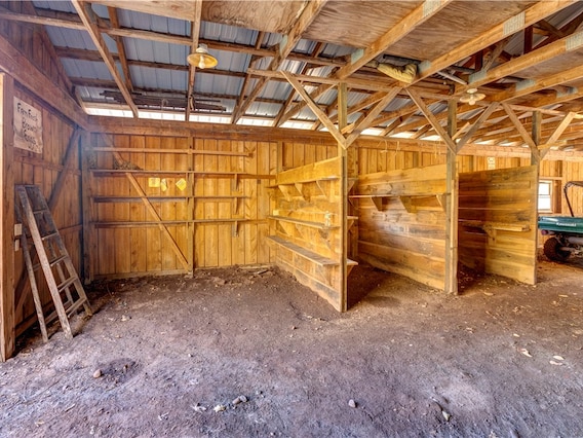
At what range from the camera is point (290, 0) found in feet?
8.25

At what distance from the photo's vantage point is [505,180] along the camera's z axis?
5203 millimetres

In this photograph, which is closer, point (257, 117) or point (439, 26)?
point (439, 26)

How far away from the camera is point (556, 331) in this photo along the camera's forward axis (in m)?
3.21

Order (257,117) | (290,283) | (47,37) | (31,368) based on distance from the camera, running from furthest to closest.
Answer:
(257,117)
(290,283)
(47,37)
(31,368)

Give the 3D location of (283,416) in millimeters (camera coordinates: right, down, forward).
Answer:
(-48, 1249, 1992)

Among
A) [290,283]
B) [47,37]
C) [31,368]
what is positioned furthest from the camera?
[290,283]

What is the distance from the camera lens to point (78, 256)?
16.2 ft

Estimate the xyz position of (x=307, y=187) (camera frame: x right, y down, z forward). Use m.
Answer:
(0.25, -0.49, 4.94)

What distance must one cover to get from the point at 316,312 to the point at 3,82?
3708mm

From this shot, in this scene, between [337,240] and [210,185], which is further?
[210,185]

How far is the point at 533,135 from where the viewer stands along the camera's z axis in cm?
498

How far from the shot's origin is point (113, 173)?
17.6 ft

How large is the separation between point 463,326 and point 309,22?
335 centimetres

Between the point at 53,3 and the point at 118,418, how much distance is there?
3735mm

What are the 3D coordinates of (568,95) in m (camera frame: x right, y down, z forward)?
(3.80, -1.70, 4.28)

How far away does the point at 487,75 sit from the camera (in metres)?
3.68

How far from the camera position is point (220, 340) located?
3091 millimetres

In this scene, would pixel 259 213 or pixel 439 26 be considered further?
pixel 259 213

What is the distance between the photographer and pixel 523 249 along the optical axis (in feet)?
16.3

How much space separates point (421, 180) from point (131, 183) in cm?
477

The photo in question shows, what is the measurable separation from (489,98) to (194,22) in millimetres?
4206

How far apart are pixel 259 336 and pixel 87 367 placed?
4.77 feet
